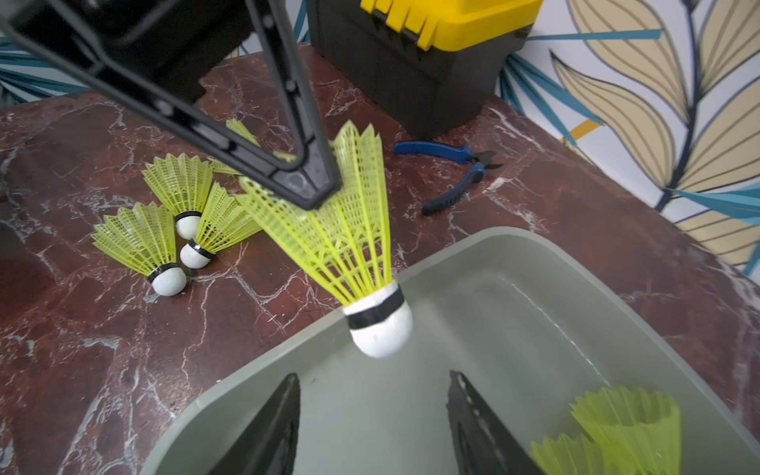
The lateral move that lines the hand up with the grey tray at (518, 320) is fourteen centimetres right.
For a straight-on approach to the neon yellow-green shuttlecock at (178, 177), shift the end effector twenty-one centimetres left and one centimetre up.
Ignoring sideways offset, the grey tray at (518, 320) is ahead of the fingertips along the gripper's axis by fourteen centimetres.
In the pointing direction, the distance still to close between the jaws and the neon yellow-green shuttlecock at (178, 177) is twenty-one centimetres.
